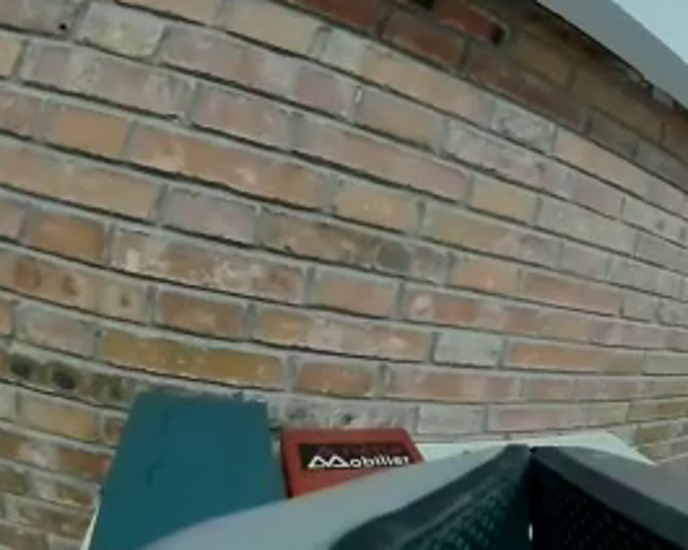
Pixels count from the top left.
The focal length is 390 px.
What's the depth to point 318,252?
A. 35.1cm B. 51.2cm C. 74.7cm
B. 51.2cm
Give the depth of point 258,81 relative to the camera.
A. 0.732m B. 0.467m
B. 0.467m
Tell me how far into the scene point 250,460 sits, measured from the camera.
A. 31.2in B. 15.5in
B. 15.5in
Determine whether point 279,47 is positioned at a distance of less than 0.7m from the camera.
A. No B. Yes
B. Yes
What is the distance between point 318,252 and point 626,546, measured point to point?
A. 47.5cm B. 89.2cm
A. 47.5cm
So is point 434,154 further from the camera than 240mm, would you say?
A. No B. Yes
B. Yes
